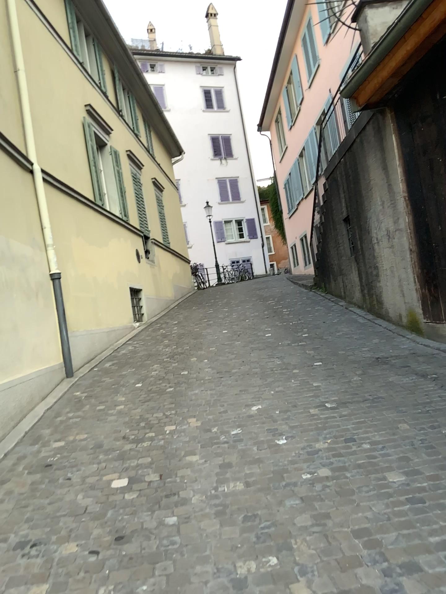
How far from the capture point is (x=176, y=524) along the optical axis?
2.65 metres

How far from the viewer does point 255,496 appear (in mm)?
2846

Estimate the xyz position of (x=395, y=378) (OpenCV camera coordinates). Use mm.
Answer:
(1683, 817, 4879)

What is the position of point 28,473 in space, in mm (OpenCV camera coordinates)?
(-1412, 1284, 3572)

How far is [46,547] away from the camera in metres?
2.58

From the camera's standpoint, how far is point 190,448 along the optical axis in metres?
3.69

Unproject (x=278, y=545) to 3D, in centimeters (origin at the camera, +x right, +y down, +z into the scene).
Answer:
(26, 119, 235)

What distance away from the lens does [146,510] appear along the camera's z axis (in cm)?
284

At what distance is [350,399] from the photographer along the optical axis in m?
4.39

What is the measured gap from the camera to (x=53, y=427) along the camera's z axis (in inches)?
177

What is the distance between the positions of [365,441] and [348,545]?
124 cm

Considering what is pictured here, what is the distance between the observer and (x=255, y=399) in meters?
4.72

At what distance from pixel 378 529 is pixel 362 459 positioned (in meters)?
0.79

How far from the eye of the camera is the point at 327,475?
2.99 metres

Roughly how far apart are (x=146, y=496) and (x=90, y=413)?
1975 millimetres
